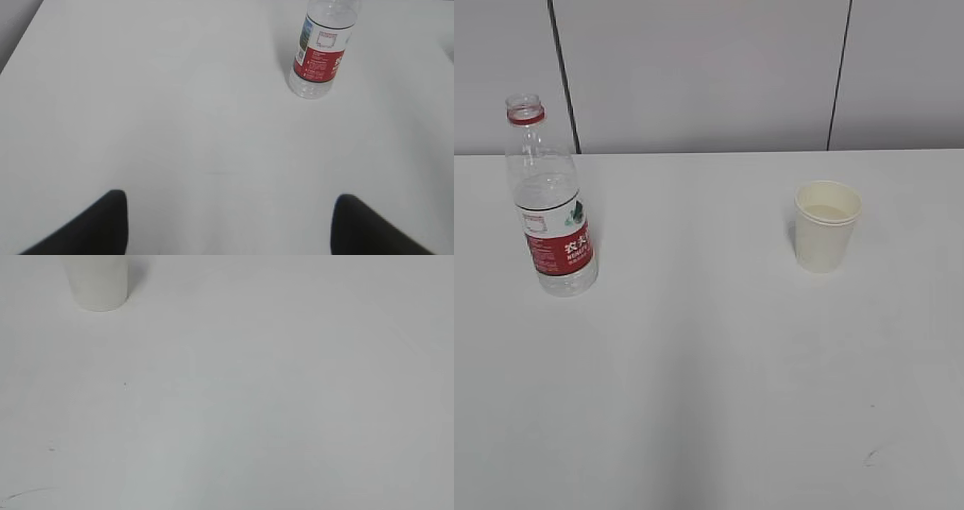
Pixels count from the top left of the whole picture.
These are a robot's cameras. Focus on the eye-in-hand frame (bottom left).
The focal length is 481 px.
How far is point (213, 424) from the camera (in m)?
0.409
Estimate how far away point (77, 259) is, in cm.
42.6
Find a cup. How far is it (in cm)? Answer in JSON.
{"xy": [95, 270], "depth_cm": 43.7}
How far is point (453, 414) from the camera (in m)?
0.446
